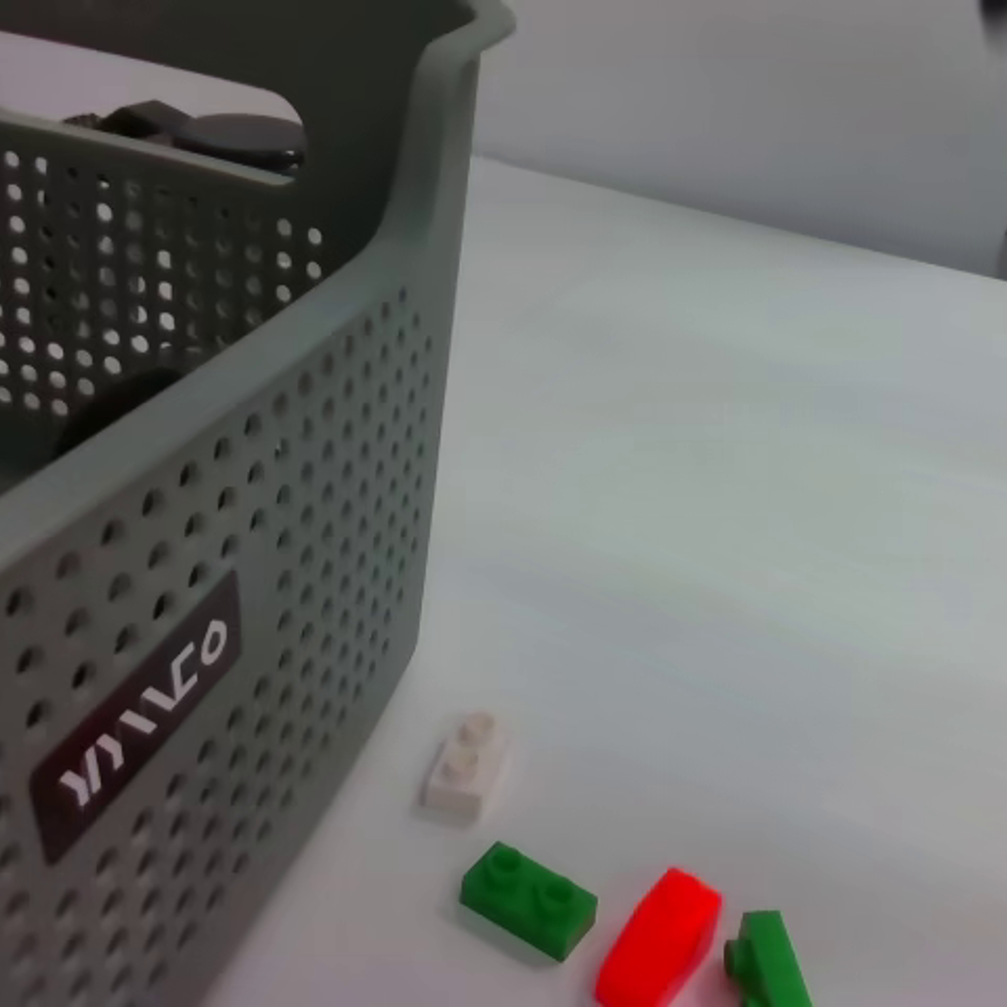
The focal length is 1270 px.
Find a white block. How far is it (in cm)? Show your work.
Position in the image: (462, 762)
Edges: (445, 815), (490, 714)
Size in pixels = √((490 - 445)² + (815 - 714)²) = 111 px
Actual size ≈ 3.2 cm
Depth = focal length × actual size / size in pixels = 1270 × 3.2 / 111 = 36.6 cm
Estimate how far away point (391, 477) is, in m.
0.31
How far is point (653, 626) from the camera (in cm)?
43.1
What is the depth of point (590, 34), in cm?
78.9
